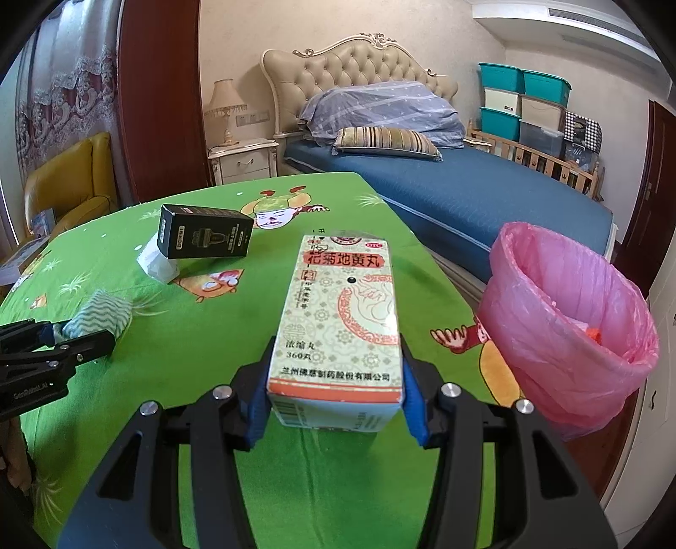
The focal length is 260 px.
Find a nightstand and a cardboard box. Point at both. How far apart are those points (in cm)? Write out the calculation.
Nightstand: at (252, 158), depth ≈ 150.1 cm
Cardboard box: at (336, 374), depth ≈ 9.2 cm
Difference in the image plane ≈ 97.7 cm
Depth difference = 150.1 − 9.2 = 140.9 cm
Straight-line distance = √(difference in the image plane² + depth difference²) = √(97.7² + 140.9²) = 171.5 cm
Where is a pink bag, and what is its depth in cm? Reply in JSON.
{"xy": [550, 362], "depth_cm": 13.5}
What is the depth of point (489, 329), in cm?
19.6
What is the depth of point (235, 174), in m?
1.495
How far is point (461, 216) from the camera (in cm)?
68.8
